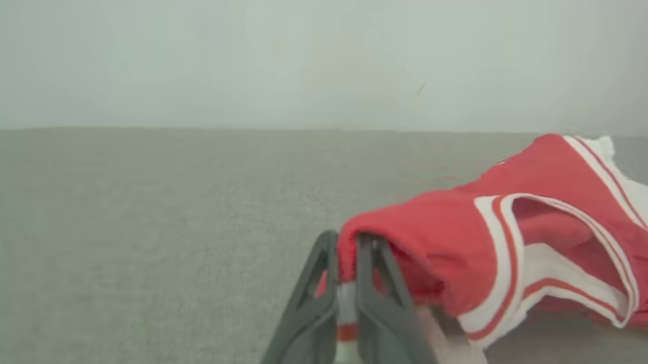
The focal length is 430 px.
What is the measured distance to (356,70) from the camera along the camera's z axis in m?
0.607

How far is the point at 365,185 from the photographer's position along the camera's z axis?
35.1 cm

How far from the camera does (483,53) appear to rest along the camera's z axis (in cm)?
62.6

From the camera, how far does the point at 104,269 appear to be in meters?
0.250

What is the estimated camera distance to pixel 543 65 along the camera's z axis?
649 millimetres

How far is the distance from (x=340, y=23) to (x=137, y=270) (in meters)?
0.437

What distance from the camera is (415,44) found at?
60.4cm

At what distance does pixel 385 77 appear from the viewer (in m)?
0.620

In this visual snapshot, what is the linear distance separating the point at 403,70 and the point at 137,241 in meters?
0.463

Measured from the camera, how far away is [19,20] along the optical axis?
51.3cm

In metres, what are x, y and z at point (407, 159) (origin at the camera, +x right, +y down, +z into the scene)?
(0.080, -0.021, 0.404)

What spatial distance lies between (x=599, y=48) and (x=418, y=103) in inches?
11.77

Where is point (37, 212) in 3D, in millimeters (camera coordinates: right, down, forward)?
(-200, 22, 296)

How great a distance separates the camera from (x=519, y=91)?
0.664 metres

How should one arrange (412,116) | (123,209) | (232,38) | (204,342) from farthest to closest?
(412,116) > (232,38) > (123,209) > (204,342)

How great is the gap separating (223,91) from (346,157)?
26.7 centimetres

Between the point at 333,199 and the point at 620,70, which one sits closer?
the point at 333,199

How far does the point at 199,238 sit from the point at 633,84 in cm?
75.9

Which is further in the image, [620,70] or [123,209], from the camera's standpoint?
[620,70]

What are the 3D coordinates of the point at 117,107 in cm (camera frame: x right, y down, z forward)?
(-27.3, -9.8, 57.8)

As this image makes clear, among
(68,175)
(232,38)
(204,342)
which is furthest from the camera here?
(232,38)

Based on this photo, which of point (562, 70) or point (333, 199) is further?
point (562, 70)

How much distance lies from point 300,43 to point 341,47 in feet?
0.182
